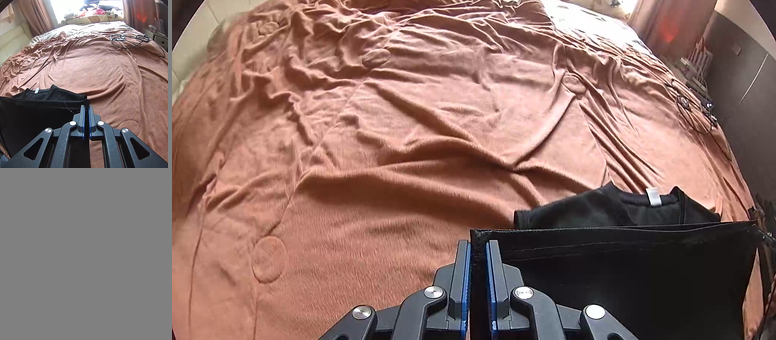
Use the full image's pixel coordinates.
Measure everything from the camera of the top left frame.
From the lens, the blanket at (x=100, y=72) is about 28 centimetres away.
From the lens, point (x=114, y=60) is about 30 centimetres away.
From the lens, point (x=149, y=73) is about 22 centimetres away.
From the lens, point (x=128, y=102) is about 18 centimetres away.
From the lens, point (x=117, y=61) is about 30 centimetres away.
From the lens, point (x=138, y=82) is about 21 centimetres away.
